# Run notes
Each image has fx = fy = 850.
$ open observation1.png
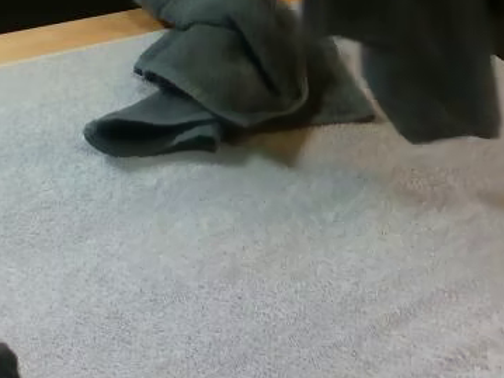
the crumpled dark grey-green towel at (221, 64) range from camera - 29.1 in.
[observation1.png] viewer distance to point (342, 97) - 30.7 in.
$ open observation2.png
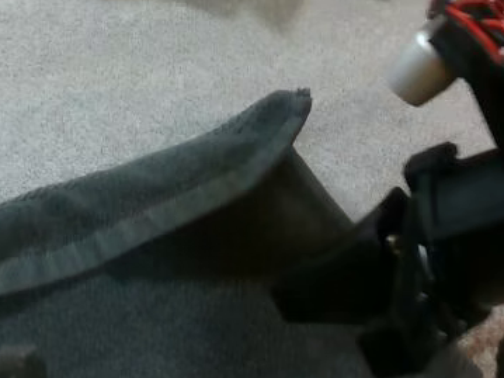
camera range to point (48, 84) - 20.6 in.
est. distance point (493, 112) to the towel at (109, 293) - 9.4 in.
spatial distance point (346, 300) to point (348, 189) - 7.8 in.
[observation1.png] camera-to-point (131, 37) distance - 32.9 in.
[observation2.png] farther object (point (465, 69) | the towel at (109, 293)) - The towel at (109, 293).
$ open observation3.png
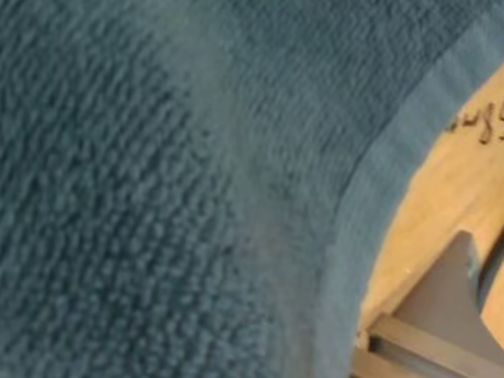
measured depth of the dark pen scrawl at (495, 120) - 13.9 in.
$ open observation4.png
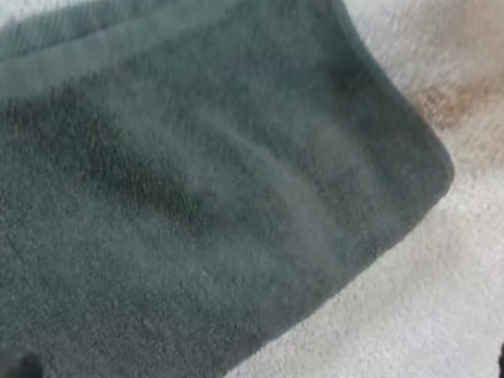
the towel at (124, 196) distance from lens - 12.8 in.
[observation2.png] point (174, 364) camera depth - 17.8 in.
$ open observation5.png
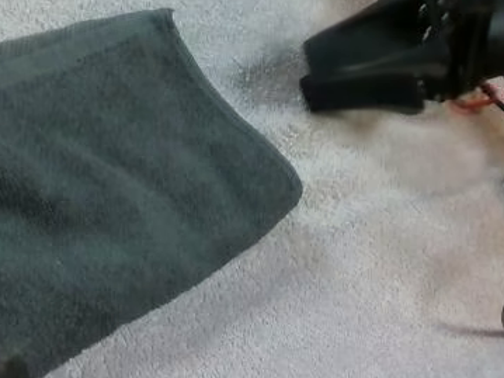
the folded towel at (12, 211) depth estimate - 15.1 in.
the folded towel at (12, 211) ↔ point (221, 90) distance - 6.5 in.
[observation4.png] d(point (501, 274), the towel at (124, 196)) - 9.4 in.
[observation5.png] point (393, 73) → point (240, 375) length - 7.0 in.
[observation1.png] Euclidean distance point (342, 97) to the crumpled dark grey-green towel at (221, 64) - 4.7 in.
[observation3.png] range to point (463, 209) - 14.0 in.
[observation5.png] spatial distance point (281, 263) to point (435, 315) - 4.8 in.
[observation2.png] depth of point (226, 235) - 20.0 in.
